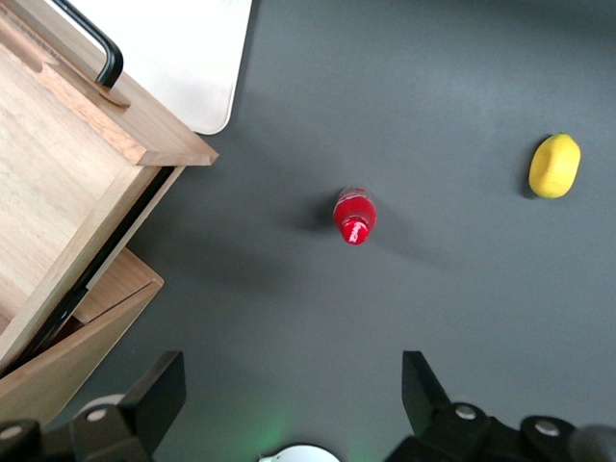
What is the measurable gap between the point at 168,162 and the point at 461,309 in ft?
1.607

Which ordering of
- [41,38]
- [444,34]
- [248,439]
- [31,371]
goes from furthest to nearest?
[248,439]
[444,34]
[31,371]
[41,38]

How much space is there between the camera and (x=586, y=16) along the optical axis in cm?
47.5

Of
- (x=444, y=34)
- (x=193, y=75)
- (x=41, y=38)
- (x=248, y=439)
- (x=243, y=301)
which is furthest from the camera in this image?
(x=248, y=439)

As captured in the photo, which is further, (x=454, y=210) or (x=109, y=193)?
(x=454, y=210)

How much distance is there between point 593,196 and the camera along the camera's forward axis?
52.7cm

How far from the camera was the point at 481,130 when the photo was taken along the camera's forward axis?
0.521 meters

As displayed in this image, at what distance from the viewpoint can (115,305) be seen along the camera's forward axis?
508 mm

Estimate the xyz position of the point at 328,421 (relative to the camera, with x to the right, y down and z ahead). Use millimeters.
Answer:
(29, 342, 663)

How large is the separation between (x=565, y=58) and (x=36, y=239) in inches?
26.81

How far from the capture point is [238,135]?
55.7 cm

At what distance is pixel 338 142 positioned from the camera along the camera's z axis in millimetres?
545

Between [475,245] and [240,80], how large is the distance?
42.8cm

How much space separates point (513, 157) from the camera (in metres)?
0.525

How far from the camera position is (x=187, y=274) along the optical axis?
2.037 ft

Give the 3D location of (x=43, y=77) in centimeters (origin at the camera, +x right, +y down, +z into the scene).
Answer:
(-18.4, -10.6, 25.2)

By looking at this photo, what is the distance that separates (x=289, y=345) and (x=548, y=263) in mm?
429

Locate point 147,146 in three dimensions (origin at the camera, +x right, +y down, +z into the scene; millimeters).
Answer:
(-119, -61, 266)

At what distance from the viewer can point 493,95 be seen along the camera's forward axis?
0.508 meters

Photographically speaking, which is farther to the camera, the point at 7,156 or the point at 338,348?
the point at 338,348

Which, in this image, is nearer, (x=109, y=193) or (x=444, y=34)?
(x=109, y=193)

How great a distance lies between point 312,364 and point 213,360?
0.177 m

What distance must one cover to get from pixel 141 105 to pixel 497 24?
457 millimetres
